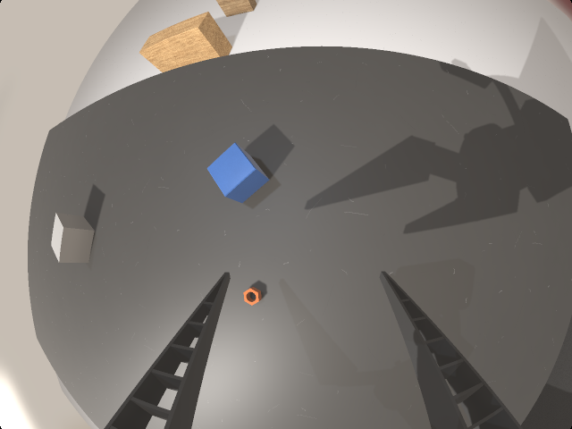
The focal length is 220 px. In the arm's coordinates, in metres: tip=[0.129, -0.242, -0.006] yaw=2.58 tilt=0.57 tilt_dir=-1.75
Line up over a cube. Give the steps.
Cube: at (237, 173)
Going straight down, the gripper lands at: (315, 268)
Gap right in the image ≈ -0.053 m
Gap up in the image ≈ 0.069 m
Image right, in the arm's axes = (cos(yaw), sin(yaw)) = (cos(2.58), sin(2.58)) = (-0.846, 0.533)
Image up, in the arm's axes = (-sin(yaw), cos(yaw)) = (-0.533, -0.846)
Move = gap right · image right + gap up · image up = -0.053 · (-0.846, 0.533) + 0.069 · (-0.533, -0.846) = (0.008, -0.087) m
New position = tip + move = (0.129, -0.242) + (0.008, -0.087) = (0.137, -0.329) m
Distance to move = √(0.008² + (-0.087)²) = 0.087 m
Lined up before moving (within 0.02 m)? 0.087 ≥ 0.02, so no
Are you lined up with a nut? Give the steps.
Nut: at (249, 298)
Going straight down, the gripper lands at: (315, 268)
Gap right in the image ≈ -0.054 m
Gap up in the image ≈ -0.028 m
Image right, in the arm's axes = (cos(yaw), sin(yaw)) = (cos(2.58), sin(2.58)) = (-0.846, 0.533)
Image up, in the arm's axes = (-sin(yaw), cos(yaw)) = (-0.533, -0.846)
Move = gap right · image right + gap up · image up = -0.054 · (-0.846, 0.533) + (-0.028) · (-0.533, -0.846) = (0.061, -0.005) m
New position = tip + move = (0.129, -0.242) + (0.061, -0.005) = (0.190, -0.247) m
Distance to move = √(0.061² + (-0.005)²) = 0.061 m
Lined up (within 0.02 m)? 0.061 ≥ 0.02, so no
